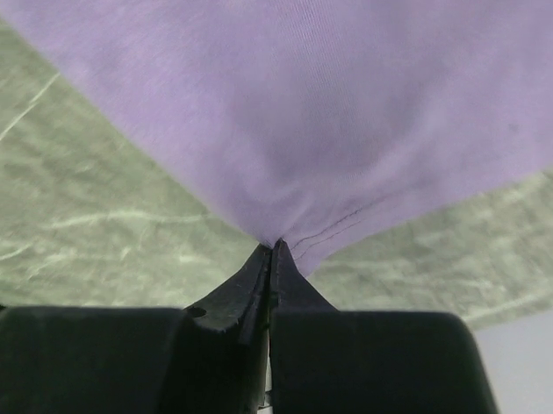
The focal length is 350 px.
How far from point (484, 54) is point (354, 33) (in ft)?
0.148

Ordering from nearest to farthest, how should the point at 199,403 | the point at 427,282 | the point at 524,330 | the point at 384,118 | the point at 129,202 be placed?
1. the point at 199,403
2. the point at 384,118
3. the point at 129,202
4. the point at 427,282
5. the point at 524,330

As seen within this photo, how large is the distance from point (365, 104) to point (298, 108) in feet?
0.077

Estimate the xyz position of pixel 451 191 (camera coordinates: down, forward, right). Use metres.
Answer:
(-0.007, 0.155, 0.080)

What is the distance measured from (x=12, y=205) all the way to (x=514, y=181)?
21.8 cm

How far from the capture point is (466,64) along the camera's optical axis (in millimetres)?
111

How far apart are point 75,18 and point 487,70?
5.01 inches

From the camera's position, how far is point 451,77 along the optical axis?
0.375ft

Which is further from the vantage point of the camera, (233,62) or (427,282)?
(427,282)

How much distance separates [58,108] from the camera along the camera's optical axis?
4.49 inches

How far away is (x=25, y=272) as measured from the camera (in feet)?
0.583

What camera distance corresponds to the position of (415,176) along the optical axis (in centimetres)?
14.7

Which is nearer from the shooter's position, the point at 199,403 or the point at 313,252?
the point at 199,403

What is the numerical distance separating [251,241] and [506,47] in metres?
0.127

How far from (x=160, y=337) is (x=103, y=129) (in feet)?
0.356

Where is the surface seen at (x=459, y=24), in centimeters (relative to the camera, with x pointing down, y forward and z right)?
(-5.5, 10.0, 5.5)

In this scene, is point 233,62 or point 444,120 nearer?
point 233,62

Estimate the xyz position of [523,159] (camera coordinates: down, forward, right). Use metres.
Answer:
(-0.020, 0.143, 0.106)

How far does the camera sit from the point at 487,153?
14.0 cm

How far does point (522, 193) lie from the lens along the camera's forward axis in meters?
0.160

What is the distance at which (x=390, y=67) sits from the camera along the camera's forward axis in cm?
11.0

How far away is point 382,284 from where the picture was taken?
21.2 cm

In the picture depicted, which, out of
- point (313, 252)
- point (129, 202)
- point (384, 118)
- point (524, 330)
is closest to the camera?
point (384, 118)
